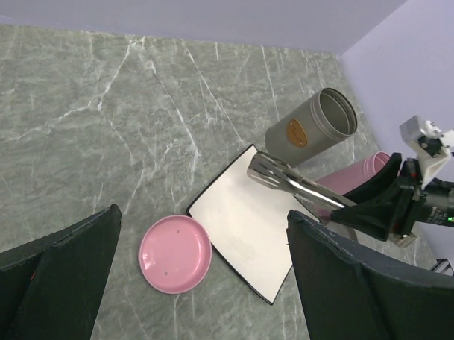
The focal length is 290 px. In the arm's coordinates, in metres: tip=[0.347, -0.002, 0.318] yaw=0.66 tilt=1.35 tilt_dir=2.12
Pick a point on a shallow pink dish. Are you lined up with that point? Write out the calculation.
Shallow pink dish: pixel (174, 253)
Where the gripper would land if lowered straight down: (106, 277)
Error right in the image ≈ 0.092 m
Error up in the image ≈ 0.040 m
Image right, in the arm's axes = (cos(yaw), sin(yaw)) = (cos(0.66), sin(0.66)) = (0.790, 0.613)
Image up, in the arm's axes = (-sin(yaw), cos(yaw)) = (-0.613, 0.790)
Move = error right × image right + error up × image up = 0.092 × (0.790, 0.613) + 0.040 × (-0.613, 0.790) = (0.048, 0.088) m
Goal = tip + move = (0.347, -0.002) + (0.048, 0.088) = (0.395, 0.086) m
Distance to move = √(0.048² + 0.088²) = 0.100 m
Lined up (within 0.02 m)? 0.100 ≥ 0.02, so no
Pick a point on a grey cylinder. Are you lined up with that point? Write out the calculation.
Grey cylinder: pixel (313, 126)
Where the gripper would land if lowered straight down: (106, 277)
Error right in the image ≈ 0.296 m
Error up in the image ≈ 0.270 m
Image right, in the arm's axes = (cos(yaw), sin(yaw)) = (cos(0.66), sin(0.66)) = (0.790, 0.613)
Image up, in the arm's axes = (-sin(yaw), cos(yaw)) = (-0.613, 0.790)
Move = error right × image right + error up × image up = 0.296 × (0.790, 0.613) + 0.270 × (-0.613, 0.790) = (0.068, 0.395) m
Goal = tip + move = (0.347, -0.002) + (0.068, 0.395) = (0.415, 0.393) m
Distance to move = √(0.068² + 0.395²) = 0.401 m
Lined up (within 0.02 m)? 0.401 ≥ 0.02, so no
